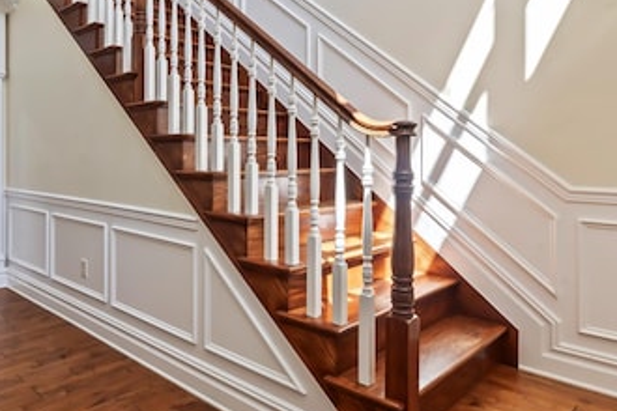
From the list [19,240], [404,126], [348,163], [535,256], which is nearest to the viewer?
[404,126]

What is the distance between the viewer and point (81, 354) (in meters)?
2.92

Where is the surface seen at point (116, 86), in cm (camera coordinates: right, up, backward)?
(-114, 70, -285)

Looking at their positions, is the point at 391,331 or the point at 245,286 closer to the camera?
the point at 391,331

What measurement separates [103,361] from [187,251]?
876 millimetres

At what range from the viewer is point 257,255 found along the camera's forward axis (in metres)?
2.30

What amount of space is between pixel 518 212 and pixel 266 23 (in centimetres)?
198

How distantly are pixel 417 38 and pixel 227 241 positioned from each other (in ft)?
4.95

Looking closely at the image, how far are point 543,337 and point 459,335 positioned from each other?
382 millimetres

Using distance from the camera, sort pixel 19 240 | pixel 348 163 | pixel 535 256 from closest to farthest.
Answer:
pixel 535 256
pixel 348 163
pixel 19 240

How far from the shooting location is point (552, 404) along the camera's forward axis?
2359 millimetres

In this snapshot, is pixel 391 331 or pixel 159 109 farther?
pixel 159 109

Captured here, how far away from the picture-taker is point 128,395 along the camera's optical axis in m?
2.52

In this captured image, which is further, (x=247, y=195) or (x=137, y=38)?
(x=137, y=38)

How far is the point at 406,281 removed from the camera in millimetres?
1839

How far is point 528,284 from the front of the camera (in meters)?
2.64

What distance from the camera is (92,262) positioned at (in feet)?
10.5

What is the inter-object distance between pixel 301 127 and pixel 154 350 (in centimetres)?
160

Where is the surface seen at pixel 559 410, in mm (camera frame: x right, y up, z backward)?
(957, -786, -2317)

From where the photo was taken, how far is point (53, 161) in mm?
3517

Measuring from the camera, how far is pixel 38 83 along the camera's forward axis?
11.9ft

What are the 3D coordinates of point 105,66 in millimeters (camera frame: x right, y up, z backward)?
(-1258, 860, -2958)

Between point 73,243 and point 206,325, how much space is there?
4.66ft
